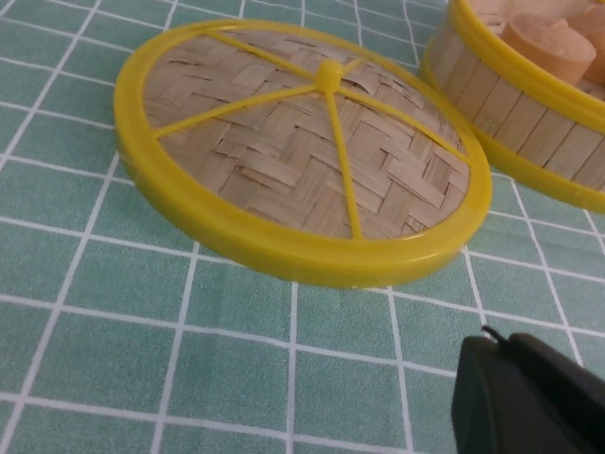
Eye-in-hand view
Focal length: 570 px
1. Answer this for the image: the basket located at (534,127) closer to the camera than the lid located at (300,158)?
No
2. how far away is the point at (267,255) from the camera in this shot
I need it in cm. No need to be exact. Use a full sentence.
Relative to the camera, the point at (267,255) sits at a depth of 25 cm.
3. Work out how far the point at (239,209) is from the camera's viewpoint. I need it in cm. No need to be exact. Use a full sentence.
Seen from the camera, the point at (239,209) lies at a depth of 26 cm.
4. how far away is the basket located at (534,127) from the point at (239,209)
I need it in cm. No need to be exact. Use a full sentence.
The segment joining the point at (239,209) and the basket located at (534,127) has a length of 20 cm.
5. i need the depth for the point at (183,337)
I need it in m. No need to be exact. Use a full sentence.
The point at (183,337) appears at a camera distance of 0.23 m.
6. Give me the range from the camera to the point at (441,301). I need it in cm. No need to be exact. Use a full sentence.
Measured from the camera, the point at (441,301) is 28 cm away.
